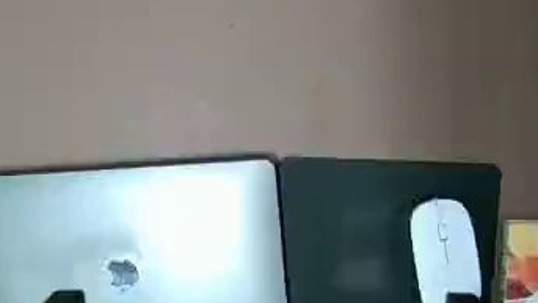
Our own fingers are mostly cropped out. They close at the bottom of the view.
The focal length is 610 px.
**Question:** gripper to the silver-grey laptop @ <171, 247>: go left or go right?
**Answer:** left

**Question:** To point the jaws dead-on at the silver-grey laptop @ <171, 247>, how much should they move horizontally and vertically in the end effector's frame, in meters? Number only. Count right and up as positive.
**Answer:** (-0.122, -0.139)

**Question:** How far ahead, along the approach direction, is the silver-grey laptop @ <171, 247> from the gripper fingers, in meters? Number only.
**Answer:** 0.405

